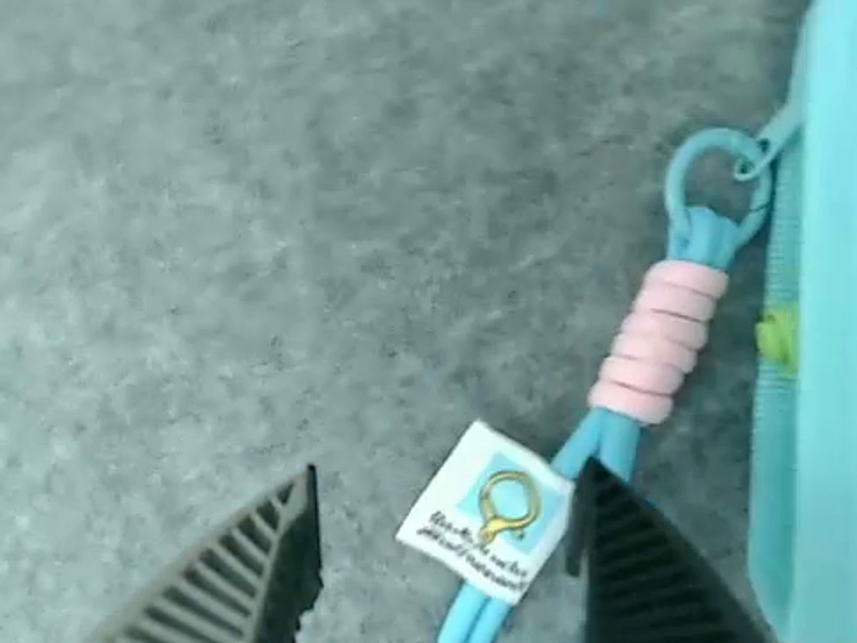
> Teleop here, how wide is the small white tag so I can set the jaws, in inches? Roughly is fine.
1 inch.
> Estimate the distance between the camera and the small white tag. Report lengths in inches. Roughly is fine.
6 inches.
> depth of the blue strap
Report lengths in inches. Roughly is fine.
6 inches.
